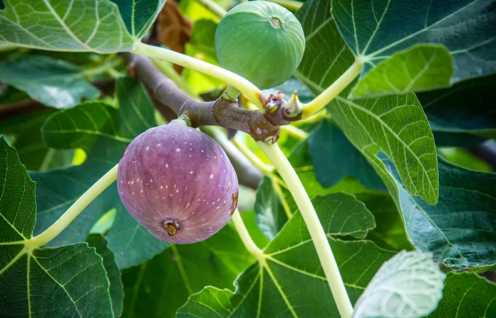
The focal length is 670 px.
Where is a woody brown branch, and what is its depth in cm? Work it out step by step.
Location: (195, 106)
Edges: (128, 72), (275, 139)
Size in the image = √((275 - 128)² + (139 - 72)²) = 162 px
True size ≈ 7.6 cm
Distance = focal length × true size / size in the image = 670 × 7.6 / 162 = 31.4 cm
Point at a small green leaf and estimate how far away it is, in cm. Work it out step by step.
Location: (407, 72)
Edges: (351, 91), (452, 59)
Size in the image = √((452 - 351)² + (91 - 59)²) = 106 px
True size ≈ 3.8 cm
Distance = focal length × true size / size in the image = 670 × 3.8 / 106 = 24.0 cm
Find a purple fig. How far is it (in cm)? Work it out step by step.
Location: (177, 184)
Edges: (133, 140), (222, 226)
Size in the image = √((222 - 133)² + (226 - 140)²) = 124 px
True size ≈ 5.1 cm
Distance = focal length × true size / size in the image = 670 × 5.1 / 124 = 27.6 cm
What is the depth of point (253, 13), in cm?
28.6
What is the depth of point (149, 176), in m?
0.269
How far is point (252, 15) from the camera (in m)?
0.286
